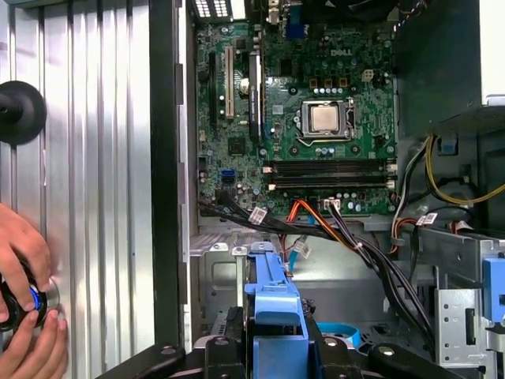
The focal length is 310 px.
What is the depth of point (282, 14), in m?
0.37
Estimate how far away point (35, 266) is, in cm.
37.9
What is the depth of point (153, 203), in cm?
23.2
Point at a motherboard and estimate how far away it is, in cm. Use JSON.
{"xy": [295, 121], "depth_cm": 38.6}
